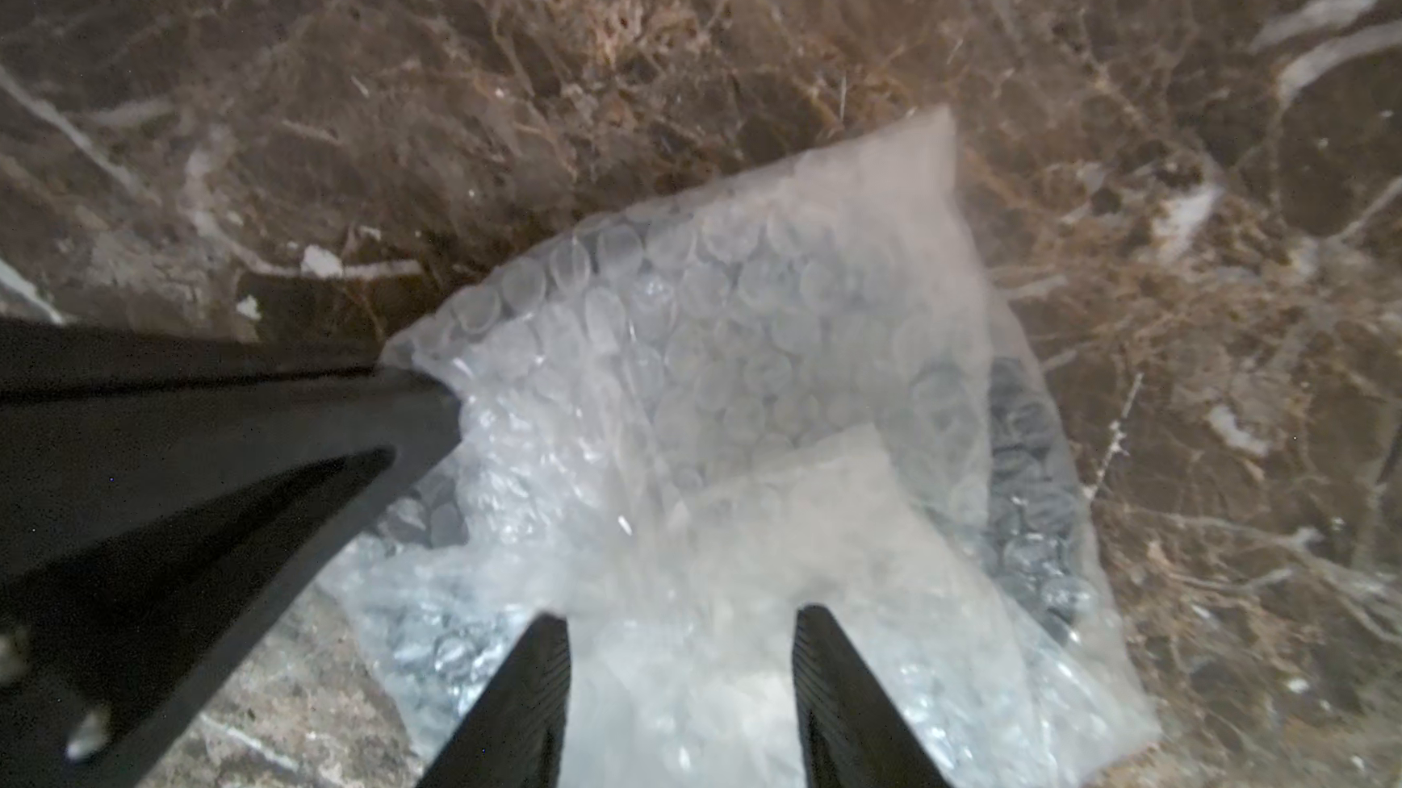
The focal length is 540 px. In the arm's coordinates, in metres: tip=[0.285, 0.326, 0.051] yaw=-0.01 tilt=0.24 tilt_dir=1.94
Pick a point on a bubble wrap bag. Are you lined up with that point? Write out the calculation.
Bubble wrap bag: pixel (658, 417)
Where the gripper would land: (696, 511)
Error right in the image ≈ -0.006 m
Error up in the image ≈ 0.030 m
Image right, in the arm's axes = (cos(yaw), sin(yaw)) = (cos(-0.01), sin(-0.01)) = (1.000, -0.010)
Image up, in the arm's axes = (-sin(yaw), cos(yaw)) = (0.010, 1.000)
Move = error right × image right + error up × image up = -0.006 × (1.000, -0.010) + 0.030 × (0.010, 1.000) = (-0.006, 0.030) m
New position = tip + move = (0.285, 0.326) + (-0.006, 0.030) = (0.279, 0.356) m
Distance to move = √((-0.006)² + 0.030²) = 0.031 m
Lined up (within 0.02 m)? 0.031 ≥ 0.02, so no
